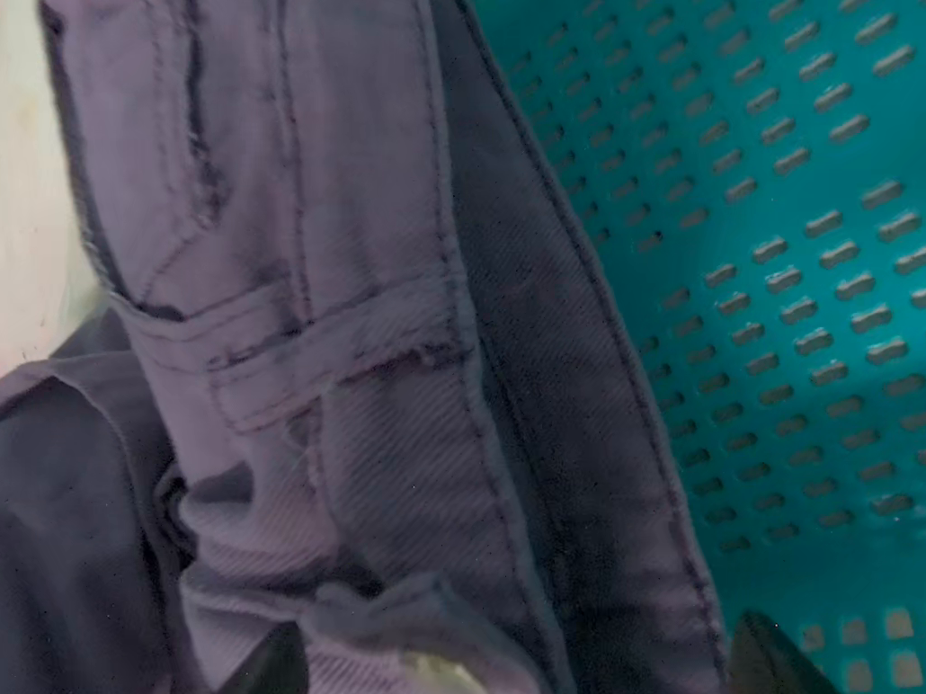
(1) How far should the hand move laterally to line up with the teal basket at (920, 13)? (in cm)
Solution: 10.5 centimetres to the right
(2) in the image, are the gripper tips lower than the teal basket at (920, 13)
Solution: Yes
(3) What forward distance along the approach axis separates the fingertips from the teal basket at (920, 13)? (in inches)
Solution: Around 4.0 inches
